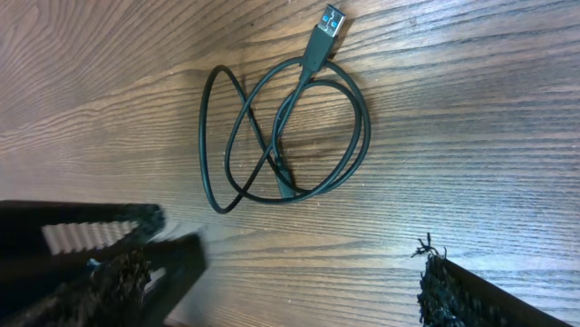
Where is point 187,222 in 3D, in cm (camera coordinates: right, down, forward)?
(-11.7, 7.0, 34.3)

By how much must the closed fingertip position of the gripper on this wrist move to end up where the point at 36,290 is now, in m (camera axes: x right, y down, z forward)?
(-0.072, 0.002, -0.011)

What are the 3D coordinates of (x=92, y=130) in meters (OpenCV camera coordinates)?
(-0.255, -0.042, 0.382)

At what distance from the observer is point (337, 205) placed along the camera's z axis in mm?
226

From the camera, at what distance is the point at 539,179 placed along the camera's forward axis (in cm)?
15.3

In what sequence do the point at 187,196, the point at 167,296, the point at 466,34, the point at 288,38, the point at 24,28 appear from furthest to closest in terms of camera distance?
1. the point at 24,28
2. the point at 187,196
3. the point at 288,38
4. the point at 466,34
5. the point at 167,296

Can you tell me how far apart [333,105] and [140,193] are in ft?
0.95

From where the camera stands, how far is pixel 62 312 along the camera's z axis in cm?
6.0

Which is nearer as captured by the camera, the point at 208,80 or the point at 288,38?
the point at 288,38

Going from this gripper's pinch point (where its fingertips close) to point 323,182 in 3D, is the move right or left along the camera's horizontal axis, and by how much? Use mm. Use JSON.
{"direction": "right", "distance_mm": 27}

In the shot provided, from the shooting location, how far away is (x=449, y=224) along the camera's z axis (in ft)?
0.61

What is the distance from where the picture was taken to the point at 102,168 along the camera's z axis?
405mm

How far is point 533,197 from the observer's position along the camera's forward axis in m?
0.16

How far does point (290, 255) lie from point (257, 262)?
1.84 inches

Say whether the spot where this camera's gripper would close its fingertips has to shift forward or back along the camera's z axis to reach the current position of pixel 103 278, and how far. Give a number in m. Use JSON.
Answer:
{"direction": "back", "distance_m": 0.022}

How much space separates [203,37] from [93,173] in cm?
31.1

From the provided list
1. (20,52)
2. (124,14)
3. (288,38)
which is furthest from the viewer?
(20,52)

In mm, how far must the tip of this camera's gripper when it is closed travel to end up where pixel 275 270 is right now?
209

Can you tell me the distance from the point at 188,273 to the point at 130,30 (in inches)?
9.97

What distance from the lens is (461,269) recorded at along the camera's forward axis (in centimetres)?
8.0

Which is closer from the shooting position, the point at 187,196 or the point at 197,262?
the point at 197,262

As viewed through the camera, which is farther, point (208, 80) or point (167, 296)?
point (208, 80)

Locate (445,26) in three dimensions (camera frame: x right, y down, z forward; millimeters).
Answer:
(82, -70, 151)

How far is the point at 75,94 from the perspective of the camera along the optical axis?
14.65 inches

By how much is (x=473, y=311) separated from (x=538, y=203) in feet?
0.41

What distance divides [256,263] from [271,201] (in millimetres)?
91

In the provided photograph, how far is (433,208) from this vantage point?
0.19 metres
